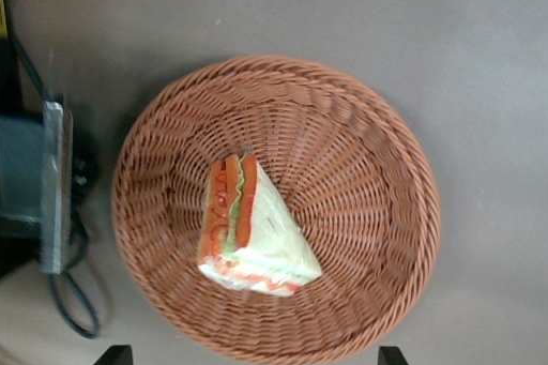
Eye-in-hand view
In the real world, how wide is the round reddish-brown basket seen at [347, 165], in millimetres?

~288 millimetres

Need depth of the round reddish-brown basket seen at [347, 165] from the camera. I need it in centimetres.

~38.3 centimetres

